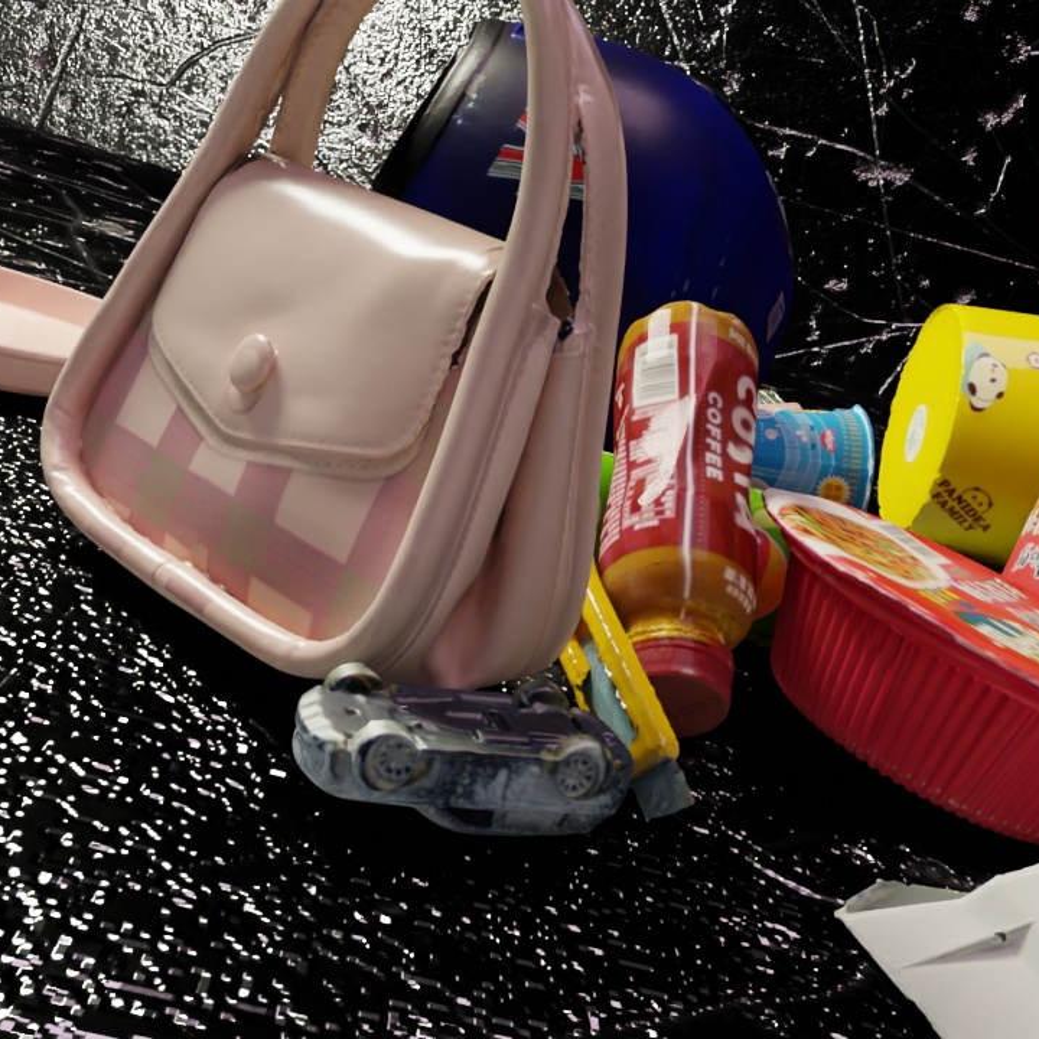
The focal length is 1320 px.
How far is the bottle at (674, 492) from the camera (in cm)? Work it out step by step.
Opposite edges: (682, 302), (682, 736)
Physical size ≈ 16.2 cm
Size in pixels = 736 − 302 = 434 px
Depth = focal length × physical size / size in pixels = 1320 × 16.2 / 434 = 49.3 cm
